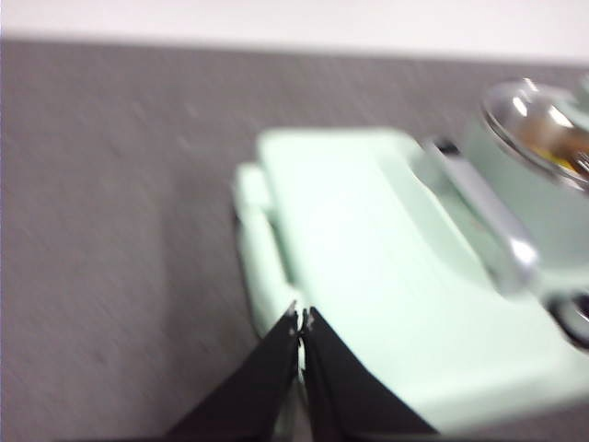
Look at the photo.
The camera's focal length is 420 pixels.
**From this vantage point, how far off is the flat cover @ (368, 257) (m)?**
0.292 metres

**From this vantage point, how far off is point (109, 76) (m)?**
0.576 metres

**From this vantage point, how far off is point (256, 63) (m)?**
0.675 metres

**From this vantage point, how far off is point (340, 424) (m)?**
0.068 metres

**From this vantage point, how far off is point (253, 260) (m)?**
0.302 metres

